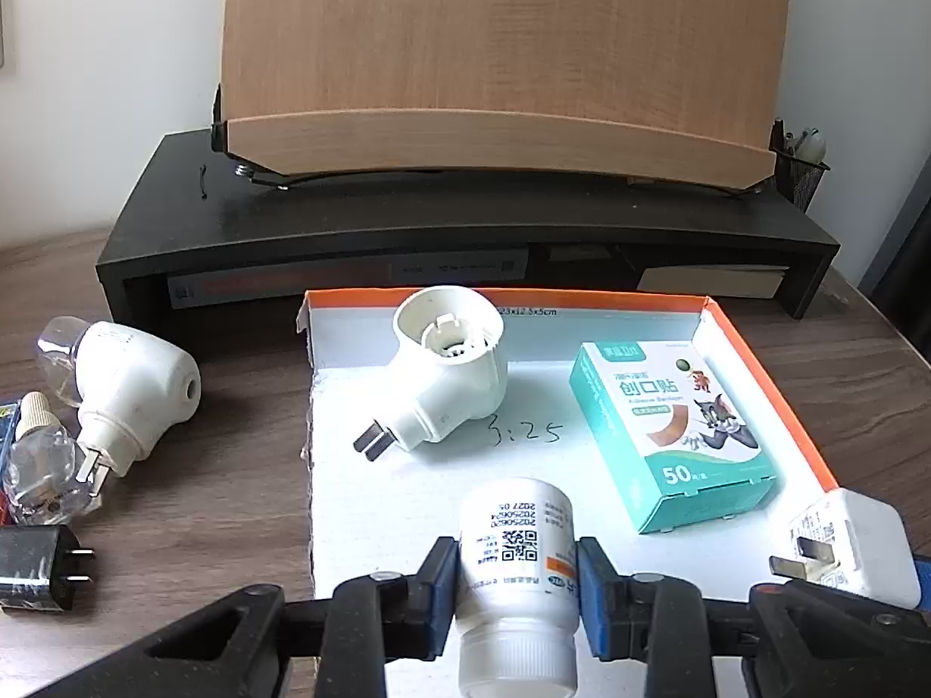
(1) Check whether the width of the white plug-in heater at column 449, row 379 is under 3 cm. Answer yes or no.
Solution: no
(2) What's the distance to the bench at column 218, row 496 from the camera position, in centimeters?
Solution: 22.5 cm
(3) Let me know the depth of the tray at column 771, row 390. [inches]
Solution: 10.5 in
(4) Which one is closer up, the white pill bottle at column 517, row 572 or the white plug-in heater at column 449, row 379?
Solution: the white pill bottle
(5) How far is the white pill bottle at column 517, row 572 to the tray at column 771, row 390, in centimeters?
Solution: 19.5 cm
